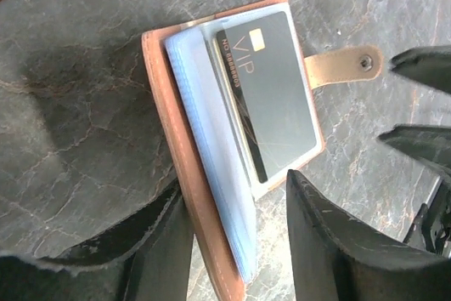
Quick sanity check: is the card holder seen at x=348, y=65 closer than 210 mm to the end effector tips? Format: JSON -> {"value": true}
